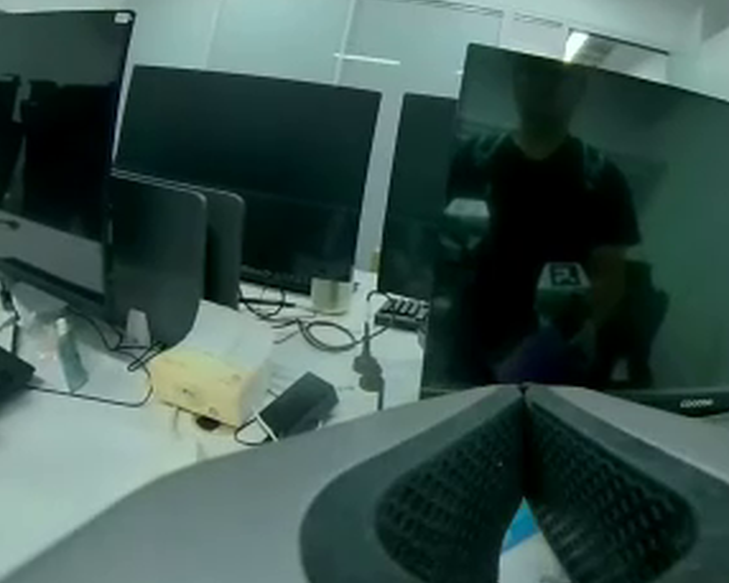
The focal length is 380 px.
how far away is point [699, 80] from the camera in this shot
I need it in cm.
About 193.1 cm
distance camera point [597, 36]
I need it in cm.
About 225.9 cm
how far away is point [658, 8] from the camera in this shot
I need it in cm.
About 195.1 cm
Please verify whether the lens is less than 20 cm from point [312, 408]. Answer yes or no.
No
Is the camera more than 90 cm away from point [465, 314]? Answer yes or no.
No
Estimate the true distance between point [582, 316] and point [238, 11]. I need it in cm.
About 388.3 cm
